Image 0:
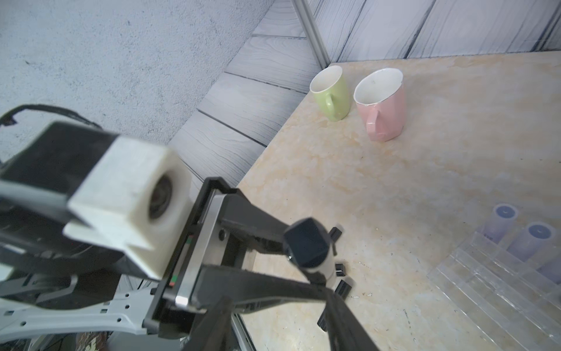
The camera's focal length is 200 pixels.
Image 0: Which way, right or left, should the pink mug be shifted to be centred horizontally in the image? left
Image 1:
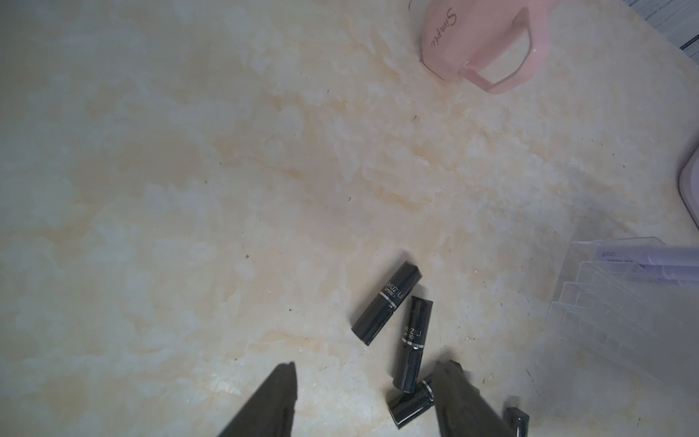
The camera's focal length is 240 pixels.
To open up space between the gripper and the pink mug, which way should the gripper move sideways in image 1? left
